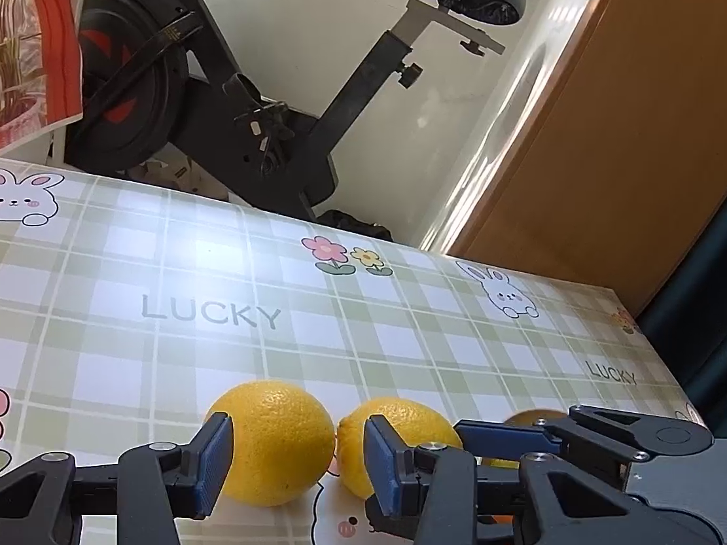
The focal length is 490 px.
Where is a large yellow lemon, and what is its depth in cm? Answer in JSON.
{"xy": [281, 429], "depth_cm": 18.9}
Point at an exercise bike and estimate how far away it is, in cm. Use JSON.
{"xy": [267, 149], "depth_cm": 93.0}
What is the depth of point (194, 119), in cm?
101.9
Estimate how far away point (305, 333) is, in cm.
31.5
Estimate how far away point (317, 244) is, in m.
0.404
